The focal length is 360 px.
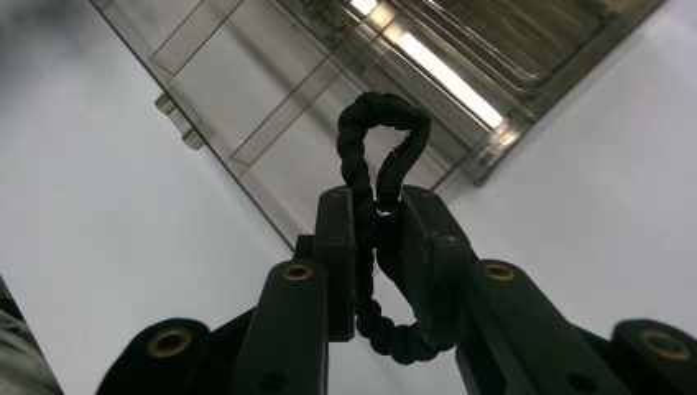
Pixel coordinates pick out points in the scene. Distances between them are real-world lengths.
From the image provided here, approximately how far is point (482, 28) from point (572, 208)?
12.7cm

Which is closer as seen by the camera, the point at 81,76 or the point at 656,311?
the point at 656,311

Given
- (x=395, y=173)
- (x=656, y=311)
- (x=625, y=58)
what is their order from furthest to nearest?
(x=625, y=58)
(x=656, y=311)
(x=395, y=173)

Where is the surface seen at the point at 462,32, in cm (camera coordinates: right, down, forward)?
(7.6, -10.9, 23.5)

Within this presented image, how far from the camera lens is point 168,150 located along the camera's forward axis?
10.30 inches

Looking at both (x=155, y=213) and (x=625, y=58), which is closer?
(x=625, y=58)

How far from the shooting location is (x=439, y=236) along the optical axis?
7.5 cm

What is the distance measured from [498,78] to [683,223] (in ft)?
0.417

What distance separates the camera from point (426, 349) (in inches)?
3.50

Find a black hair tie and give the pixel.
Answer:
(382, 135)

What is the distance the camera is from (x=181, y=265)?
245mm

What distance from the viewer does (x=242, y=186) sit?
245 millimetres

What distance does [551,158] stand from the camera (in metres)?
0.208

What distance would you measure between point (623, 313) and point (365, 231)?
178 millimetres

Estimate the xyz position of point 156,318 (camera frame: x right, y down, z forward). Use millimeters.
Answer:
(-130, 83, 242)

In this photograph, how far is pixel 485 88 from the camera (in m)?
0.226

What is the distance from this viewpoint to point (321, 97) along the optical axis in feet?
0.804

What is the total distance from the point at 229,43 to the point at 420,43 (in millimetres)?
143
